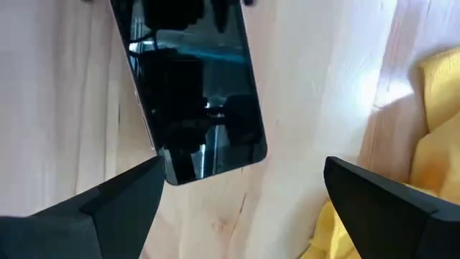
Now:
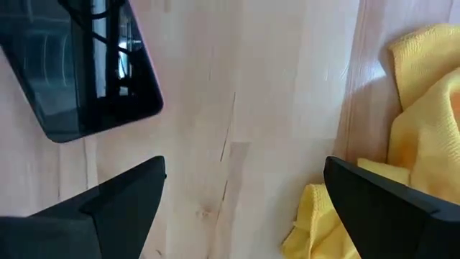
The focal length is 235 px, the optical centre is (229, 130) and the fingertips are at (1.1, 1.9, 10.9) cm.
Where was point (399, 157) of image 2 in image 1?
[421, 178]
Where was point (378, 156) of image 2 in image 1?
[400, 176]
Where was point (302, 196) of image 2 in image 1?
[320, 213]
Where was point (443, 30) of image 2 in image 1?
out of view
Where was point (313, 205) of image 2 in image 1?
[333, 225]
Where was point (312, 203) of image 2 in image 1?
[333, 223]
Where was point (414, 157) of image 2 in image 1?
[441, 181]
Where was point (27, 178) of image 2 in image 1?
[44, 175]
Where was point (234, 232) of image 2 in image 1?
[249, 247]
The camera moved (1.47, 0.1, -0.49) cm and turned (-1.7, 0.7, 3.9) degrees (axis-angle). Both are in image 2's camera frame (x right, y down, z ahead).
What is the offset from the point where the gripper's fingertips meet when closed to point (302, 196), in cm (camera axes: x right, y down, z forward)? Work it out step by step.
Match in image 1: (320, 213)
Lens distortion: small
With the camera's turn undone = (320, 213) rotated by (1.7, -0.7, -3.9) degrees = (321, 199)
Disparity in x = 321 - 302 = 19 px
Pixels from centre = 321 - 229 = 92 px
Depth = (focal length · move right - pixels from centre · move ahead) / disparity = (235 · 1.47 - 92 · (-0.49)) / 19 = (345.45 - (-45.08)) / 19 = 390.53 / 19 = 20.6 cm
Right of the camera = (x - centre x) · depth / focal length = (302 - 229) · 20.6 / 235 = 6.4 cm
Down from the camera = (y - centre y) · depth / focal length = (196 - 130) · 20.6 / 235 = 5.8 cm
Offset = (right, down, depth) - fingertips = (6.4, 5.8, 20.6) - (1.1, 1.9, 10.9) = (5.3, 3.9, 9.7) cm
Is that point where the fingertips would close? no
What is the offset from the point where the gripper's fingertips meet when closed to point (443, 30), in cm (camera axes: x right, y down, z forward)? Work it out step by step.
Match in image 1: out of view, so can't triangulate
Depth ≈ 19.1 cm
Right of the camera ≈ 17.7 cm
Down from the camera ≈ -8.2 cm
Offset = (right, down, depth) - fingertips = (17.7, -8.2, 19.1) - (1.1, 1.9, 10.9) = (16.6, -10.1, 8.2) cm
Is that point where the fingertips would close? no
